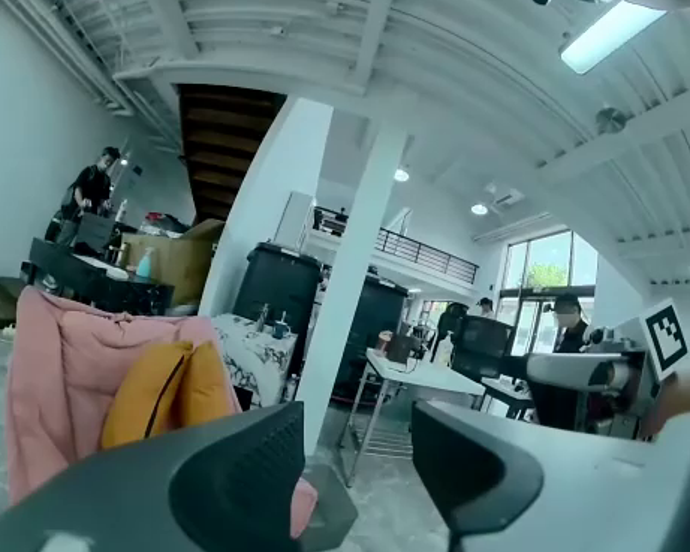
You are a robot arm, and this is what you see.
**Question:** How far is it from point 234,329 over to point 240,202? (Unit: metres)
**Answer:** 0.955 m

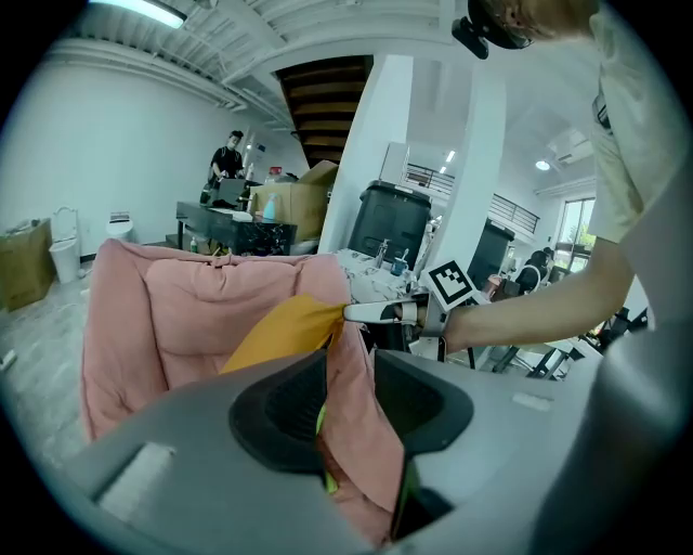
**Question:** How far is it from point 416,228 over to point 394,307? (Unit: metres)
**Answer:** 1.109 m

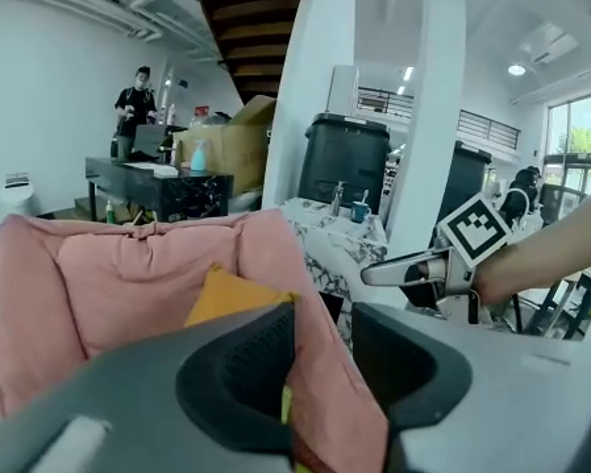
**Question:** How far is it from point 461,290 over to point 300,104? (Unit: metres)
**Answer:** 1.515 m

